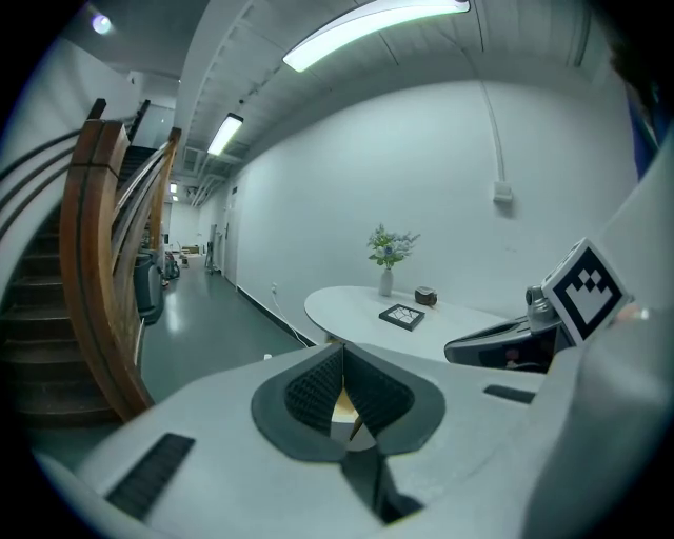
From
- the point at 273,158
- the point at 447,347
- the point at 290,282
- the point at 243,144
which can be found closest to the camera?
the point at 447,347

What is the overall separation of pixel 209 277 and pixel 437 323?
11.941 ft

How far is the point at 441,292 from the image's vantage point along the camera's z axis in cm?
71.6

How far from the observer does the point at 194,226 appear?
3405 millimetres

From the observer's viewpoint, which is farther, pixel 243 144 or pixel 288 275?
pixel 243 144

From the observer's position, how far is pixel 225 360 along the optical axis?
3.117 ft

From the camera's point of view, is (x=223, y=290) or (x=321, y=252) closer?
(x=321, y=252)

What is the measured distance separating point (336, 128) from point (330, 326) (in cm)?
149.1

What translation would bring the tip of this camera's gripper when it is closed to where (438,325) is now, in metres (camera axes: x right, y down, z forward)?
(0.311, 0.139, 0.339)

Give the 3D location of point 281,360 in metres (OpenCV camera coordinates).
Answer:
(-0.033, 0.053, 0.079)

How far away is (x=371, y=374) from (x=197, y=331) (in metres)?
1.837

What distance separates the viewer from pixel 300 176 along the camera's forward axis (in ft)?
4.411

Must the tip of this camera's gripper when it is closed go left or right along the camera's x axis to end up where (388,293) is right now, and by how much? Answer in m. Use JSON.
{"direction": "right", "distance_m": 0.218}

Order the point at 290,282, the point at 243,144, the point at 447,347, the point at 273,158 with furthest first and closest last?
the point at 243,144 → the point at 273,158 → the point at 290,282 → the point at 447,347

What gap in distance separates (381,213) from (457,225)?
0.422 m

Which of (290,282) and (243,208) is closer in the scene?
(290,282)

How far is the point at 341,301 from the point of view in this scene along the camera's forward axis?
0.596 m

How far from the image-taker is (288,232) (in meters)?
1.448

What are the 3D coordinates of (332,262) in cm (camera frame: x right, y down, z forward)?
(-5.6, -2.9, 113.2)

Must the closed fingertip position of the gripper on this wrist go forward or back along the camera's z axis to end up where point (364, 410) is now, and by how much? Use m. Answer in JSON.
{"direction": "back", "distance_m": 0.032}

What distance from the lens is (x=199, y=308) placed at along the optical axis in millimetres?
1519

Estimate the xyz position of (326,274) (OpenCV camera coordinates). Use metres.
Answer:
(-0.096, 0.056, 1.165)

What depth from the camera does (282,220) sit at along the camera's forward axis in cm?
150.1

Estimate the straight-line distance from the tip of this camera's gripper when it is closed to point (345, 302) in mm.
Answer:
485

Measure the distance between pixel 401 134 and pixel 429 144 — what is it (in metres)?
0.201

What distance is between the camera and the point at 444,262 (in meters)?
0.706

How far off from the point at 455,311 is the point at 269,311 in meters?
1.737
